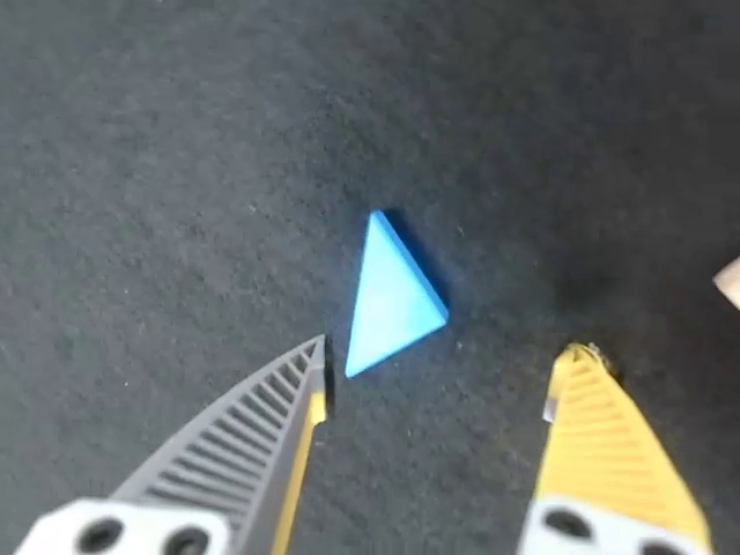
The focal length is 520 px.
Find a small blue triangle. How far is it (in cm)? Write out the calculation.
Position in the image: (392, 295)
Opposite edges: (357, 292), (447, 306)
Size in pixels = sqrt((447 - 357)^2 + (306 - 292)^2) = 91 px
Physical size: about 2.4 cm
Depth = focal length * physical size / size in pixels = 520 * 2.4 / 91 = 13.7 cm
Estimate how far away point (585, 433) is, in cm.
9.5
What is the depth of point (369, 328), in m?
0.144
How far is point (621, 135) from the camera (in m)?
0.121
